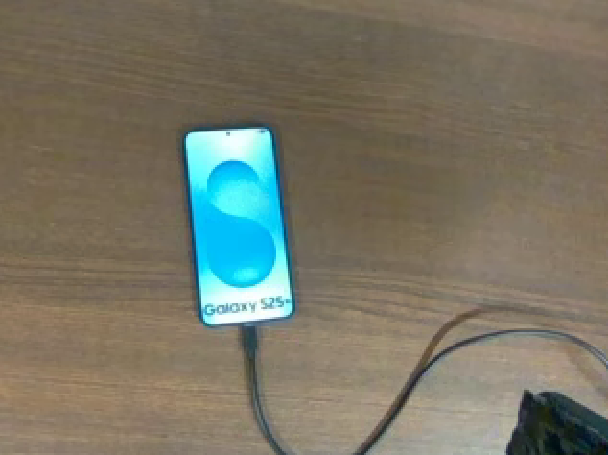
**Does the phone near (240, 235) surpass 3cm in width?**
Yep

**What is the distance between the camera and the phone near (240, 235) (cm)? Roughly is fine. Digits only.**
50

